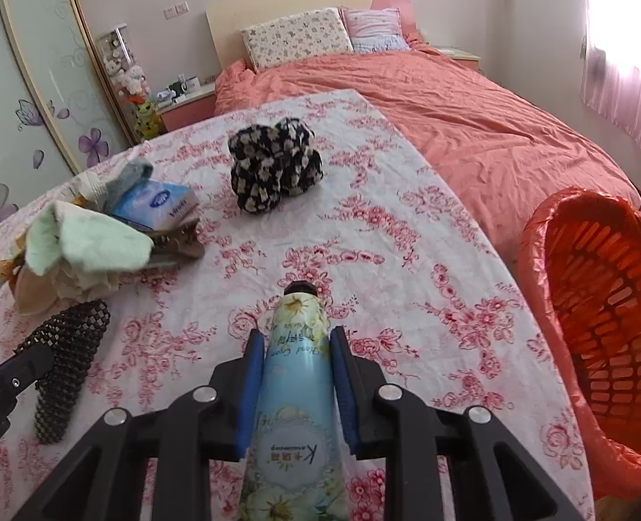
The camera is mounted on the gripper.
### Can you tell how much farther the camera is from the coral cover at (470, 110) than from the black floral scrunchie at (276, 173)?
a. 36 cm
b. 74 cm
c. 8 cm
d. 17 cm
b. 74 cm

### Can you tell how much farther the camera is from pixel (273, 50) than from the blue tissue packet at (159, 204)?
a. 134 cm
b. 72 cm
c. 250 cm
d. 39 cm
a. 134 cm

### Can you tell how much farther the camera is from the strap at (67, 367) than from the blue flowered cream tube at (295, 387)?
a. 2 cm
b. 7 cm
c. 3 cm
d. 1 cm
c. 3 cm

### Can you tell how much farther the camera is from pixel (360, 30) than from pixel (320, 141)?
a. 133 cm
b. 291 cm
c. 639 cm
d. 1400 cm
a. 133 cm

### Can you tell how much farther the camera is from pixel (382, 66) than from pixel (526, 347)?
a. 64 cm
b. 261 cm
c. 528 cm
d. 129 cm
d. 129 cm

